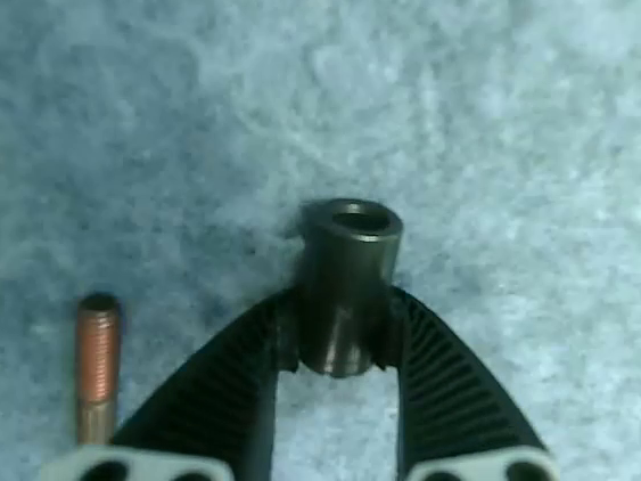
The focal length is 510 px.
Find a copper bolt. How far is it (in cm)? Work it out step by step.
Location: (96, 359)
Endpoints: (75, 368), (118, 368)
Size in pixels = 118 − 75 = 43 px
Actual size ≈ 1.0 cm
Distance from the camera = focal length × actual size ÷ size in pixels = 510 × 1.0 ÷ 43 = 11.9 cm
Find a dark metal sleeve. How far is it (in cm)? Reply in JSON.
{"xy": [351, 259], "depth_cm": 9.9}
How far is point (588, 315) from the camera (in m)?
0.117
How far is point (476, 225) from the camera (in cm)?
10.9
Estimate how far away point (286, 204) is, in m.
0.110
